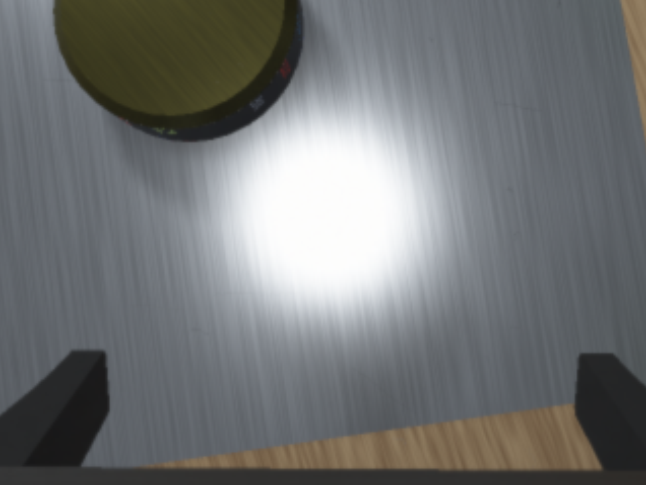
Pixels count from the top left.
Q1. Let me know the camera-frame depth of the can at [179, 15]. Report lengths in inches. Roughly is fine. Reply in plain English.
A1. From where the picture was taken, the can at [179, 15] is about 11 inches away.

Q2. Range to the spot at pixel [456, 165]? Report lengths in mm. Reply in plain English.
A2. From where the picture was taken, the spot at pixel [456, 165] is about 317 millimeters away.

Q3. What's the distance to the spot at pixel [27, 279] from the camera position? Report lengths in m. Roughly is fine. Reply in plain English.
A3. The range from the camera to the spot at pixel [27, 279] is 0.33 meters.

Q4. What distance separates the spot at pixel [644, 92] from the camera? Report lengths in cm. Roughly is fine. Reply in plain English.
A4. In this image, the depth of the spot at pixel [644, 92] is roughly 31 centimeters.

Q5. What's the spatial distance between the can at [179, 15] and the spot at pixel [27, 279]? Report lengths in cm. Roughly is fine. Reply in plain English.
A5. The straight-line distance between the can at [179, 15] and the spot at pixel [27, 279] is 12 centimeters.

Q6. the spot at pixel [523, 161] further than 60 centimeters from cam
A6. no

